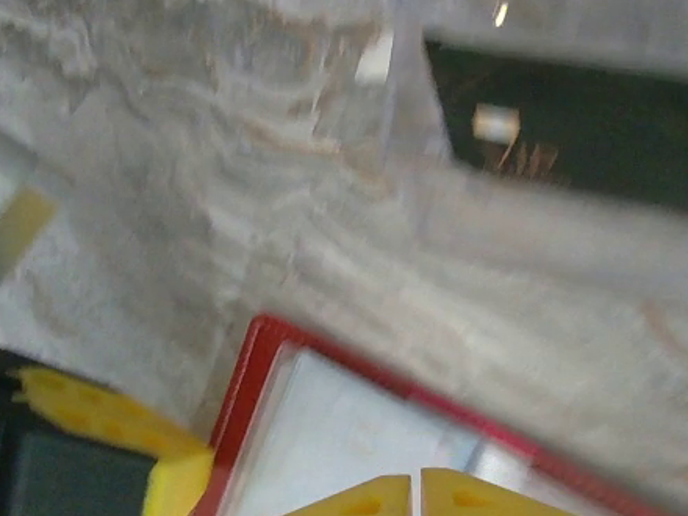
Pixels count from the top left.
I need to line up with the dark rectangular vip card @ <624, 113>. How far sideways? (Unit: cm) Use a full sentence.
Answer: The side-to-side move that centers the gripper on the dark rectangular vip card @ <624, 113> is 4.6 centimeters to the right.
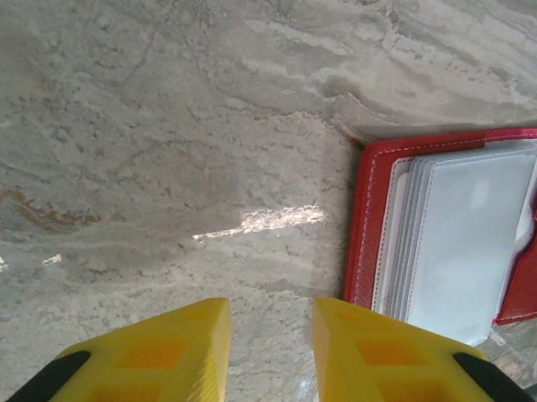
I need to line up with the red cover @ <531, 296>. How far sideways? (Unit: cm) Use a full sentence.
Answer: The side-to-side move that centers the gripper on the red cover @ <531, 296> is 13.5 centimeters to the right.
